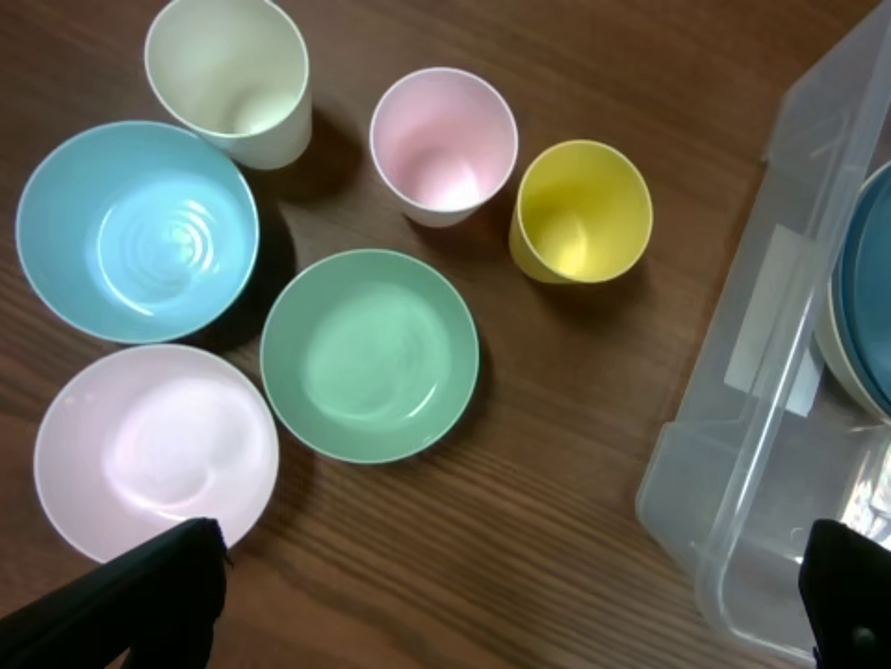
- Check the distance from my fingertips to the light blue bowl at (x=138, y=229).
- 35.8 centimeters
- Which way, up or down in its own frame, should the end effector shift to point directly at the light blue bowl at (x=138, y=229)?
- down
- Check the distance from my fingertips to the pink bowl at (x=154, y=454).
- 33.4 centimeters
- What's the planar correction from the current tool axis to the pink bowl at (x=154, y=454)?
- 21.2 centimeters to the left; 14.5 centimeters down
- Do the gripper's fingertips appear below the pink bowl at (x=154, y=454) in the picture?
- yes
